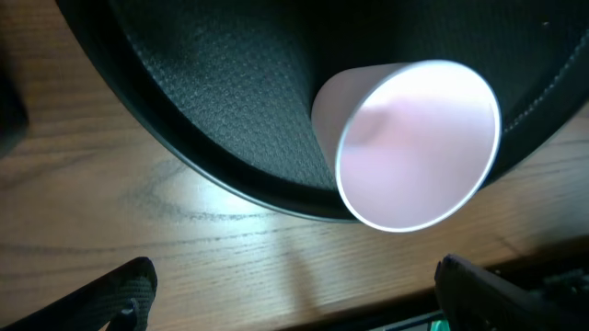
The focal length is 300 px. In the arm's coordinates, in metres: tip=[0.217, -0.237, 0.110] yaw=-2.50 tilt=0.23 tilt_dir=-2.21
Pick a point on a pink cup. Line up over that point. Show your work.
Pink cup: pixel (406, 116)
Spot straight below the gripper: (257, 151)
Error right in the image ≈ 0.090 m
Error up in the image ≈ 0.027 m
Image right, in the arm's axes = (cos(yaw), sin(yaw)) = (cos(-2.50), sin(-2.50)) = (-0.801, -0.598)
Image up, in the arm's axes = (-sin(yaw), cos(yaw)) = (0.598, -0.801)
Move = error right × image right + error up × image up = 0.090 × (-0.801, -0.598) + 0.027 × (0.598, -0.801) = (-0.056, -0.075) m
Goal = tip + move = (0.217, -0.237) + (-0.056, -0.075) = (0.161, -0.312) m
Distance to move = √((-0.056)² + (-0.075)²) = 0.094 m
Already lined up (within 0.02 m)? 0.094 ≥ 0.02, so no
